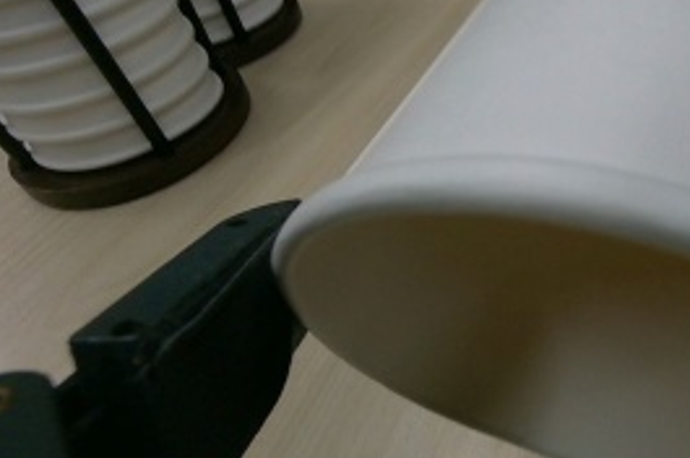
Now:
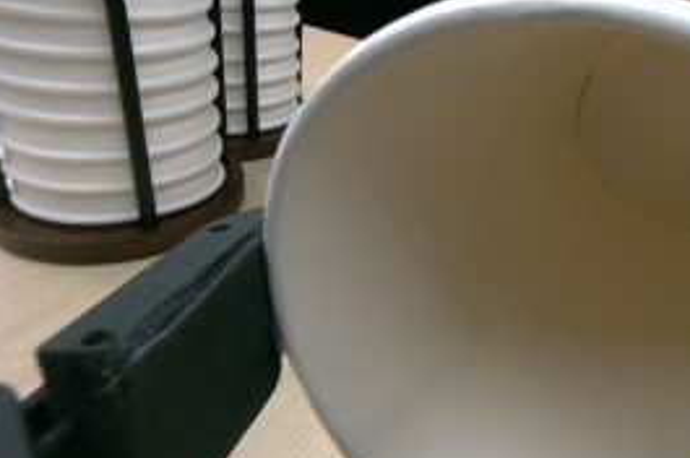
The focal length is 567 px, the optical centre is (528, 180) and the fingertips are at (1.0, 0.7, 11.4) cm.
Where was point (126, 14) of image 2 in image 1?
out of view
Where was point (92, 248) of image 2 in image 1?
[123, 186]
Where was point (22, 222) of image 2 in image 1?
[52, 178]
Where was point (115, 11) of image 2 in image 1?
out of view
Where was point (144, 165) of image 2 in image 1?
[132, 95]
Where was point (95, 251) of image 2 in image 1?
[127, 188]
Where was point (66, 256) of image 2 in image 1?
[104, 199]
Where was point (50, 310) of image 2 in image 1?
[106, 251]
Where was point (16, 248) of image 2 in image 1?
[59, 203]
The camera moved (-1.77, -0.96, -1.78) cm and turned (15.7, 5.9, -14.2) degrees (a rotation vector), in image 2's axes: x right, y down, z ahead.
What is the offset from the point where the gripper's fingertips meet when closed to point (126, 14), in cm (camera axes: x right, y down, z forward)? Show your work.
Same point in image 1: out of view, so can't triangulate
Depth ≈ 20.9 cm
Right of the camera ≈ -15.0 cm
Down from the camera ≈ -6.2 cm
Offset = (right, down, depth) - fingertips = (-15.0, -6.2, 20.9) - (1.0, 0.7, 11.4) = (-16.0, -6.9, 9.5) cm
Between the fingers? no
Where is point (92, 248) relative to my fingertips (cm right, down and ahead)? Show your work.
Same point in image 1: (123, 186)
Lens distortion: small
Corrected for the turn = (123, 186) rotated by (-15.7, -5.9, 14.2) degrees = (12, 231)
Parallax in x = 12 - 92 = -80 px
Pixels from centre = 12 - 528 = -516 px
Depth = (focal length · move right - pixels from centre · move ahead) / parallax = (567 · (-1.77) - (-516) · (-1.78)) / (-80) = (-1003.59 - 918.48) / (-80) = -1922.07 / (-80) = 24.0 cm
Right of the camera ≈ -18.7 cm
Down from the camera ≈ 2.9 cm
Offset = (right, down, depth) - fingertips = (-18.7, 2.9, 24.0) - (1.0, 0.7, 11.4) = (-19.7, 2.2, 12.6) cm
Between the fingers? no
